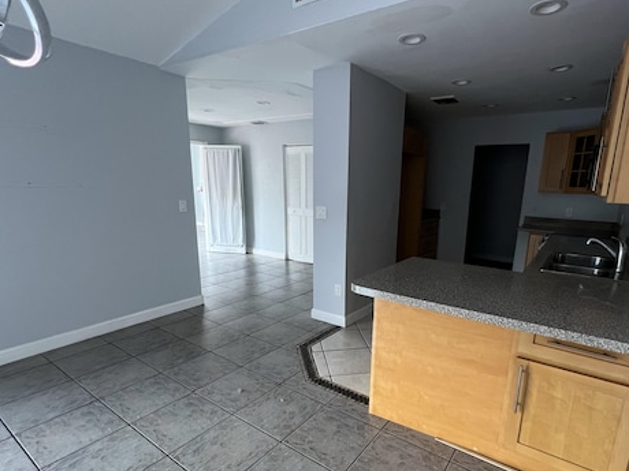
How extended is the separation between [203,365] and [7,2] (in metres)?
2.32

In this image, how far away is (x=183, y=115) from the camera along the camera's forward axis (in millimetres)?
3830

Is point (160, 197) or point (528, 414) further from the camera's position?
point (160, 197)

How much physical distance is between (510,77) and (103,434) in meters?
4.01

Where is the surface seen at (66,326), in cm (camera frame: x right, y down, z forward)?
(-208, 80, 318)

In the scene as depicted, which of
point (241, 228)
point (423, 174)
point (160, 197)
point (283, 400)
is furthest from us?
point (241, 228)

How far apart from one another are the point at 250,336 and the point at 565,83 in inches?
148

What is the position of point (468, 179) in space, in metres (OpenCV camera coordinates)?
(2.40, -0.84, 5.27)

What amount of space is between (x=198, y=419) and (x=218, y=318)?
1666 millimetres

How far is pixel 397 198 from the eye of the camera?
155 inches

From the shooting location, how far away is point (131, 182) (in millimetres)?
3501

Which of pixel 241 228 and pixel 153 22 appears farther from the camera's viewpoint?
pixel 241 228

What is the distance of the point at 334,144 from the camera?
3233 millimetres

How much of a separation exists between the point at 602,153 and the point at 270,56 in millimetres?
2399

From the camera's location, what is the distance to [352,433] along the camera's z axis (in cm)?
190

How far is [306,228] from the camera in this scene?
241 inches

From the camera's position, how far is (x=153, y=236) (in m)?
3.70

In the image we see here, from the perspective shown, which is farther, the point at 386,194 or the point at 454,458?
the point at 386,194

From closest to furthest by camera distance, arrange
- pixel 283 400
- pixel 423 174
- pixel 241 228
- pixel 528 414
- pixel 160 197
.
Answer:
pixel 528 414
pixel 283 400
pixel 160 197
pixel 423 174
pixel 241 228

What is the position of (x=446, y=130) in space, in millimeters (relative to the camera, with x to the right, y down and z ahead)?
(2092, -1615, 5445)

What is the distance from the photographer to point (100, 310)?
3.37 m

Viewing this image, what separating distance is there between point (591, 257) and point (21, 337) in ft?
14.8

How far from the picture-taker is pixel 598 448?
4.19 ft
